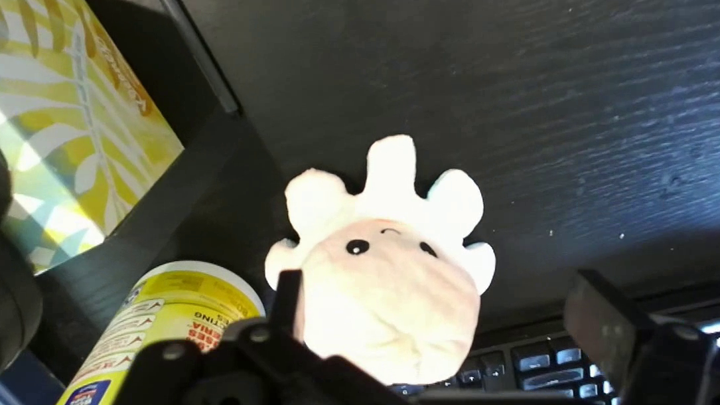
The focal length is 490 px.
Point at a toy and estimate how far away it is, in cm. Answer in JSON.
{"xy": [390, 299], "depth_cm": 25.5}
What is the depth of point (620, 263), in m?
0.38
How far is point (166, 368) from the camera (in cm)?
10.2
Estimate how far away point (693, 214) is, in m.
0.36
